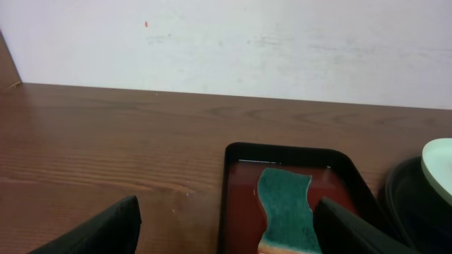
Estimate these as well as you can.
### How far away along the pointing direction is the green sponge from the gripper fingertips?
0.089 m

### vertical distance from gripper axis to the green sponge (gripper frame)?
0.132 m down

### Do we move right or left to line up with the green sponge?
right

